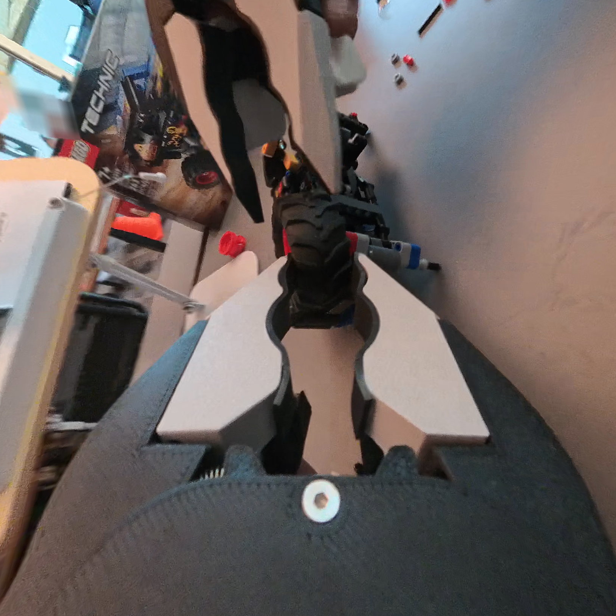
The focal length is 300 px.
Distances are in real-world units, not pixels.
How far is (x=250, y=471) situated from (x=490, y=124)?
0.766 feet

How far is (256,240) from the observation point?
0.362m

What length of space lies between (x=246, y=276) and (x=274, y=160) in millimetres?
178

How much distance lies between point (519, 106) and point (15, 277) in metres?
0.376

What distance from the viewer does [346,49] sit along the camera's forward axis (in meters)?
0.140

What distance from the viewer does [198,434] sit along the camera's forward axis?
0.217ft

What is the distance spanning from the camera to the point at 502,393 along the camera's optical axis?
70mm

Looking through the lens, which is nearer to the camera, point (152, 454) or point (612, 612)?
point (612, 612)

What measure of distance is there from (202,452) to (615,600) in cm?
6.8

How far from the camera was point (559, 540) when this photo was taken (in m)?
0.048

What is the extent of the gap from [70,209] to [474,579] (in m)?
0.329

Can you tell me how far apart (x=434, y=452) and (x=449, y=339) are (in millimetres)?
34

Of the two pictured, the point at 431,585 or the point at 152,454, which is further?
the point at 152,454

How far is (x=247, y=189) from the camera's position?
0.539 ft

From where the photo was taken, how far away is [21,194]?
27.1 cm

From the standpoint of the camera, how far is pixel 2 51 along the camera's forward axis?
4841 millimetres

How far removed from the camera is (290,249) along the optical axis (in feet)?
0.413

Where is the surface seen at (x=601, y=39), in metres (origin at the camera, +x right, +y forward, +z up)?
(0.160, 0.147, 0.146)

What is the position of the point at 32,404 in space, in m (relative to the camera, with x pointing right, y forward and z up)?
(-0.184, 0.220, -0.063)

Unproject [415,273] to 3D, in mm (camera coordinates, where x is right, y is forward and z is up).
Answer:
(75, 205, 25)
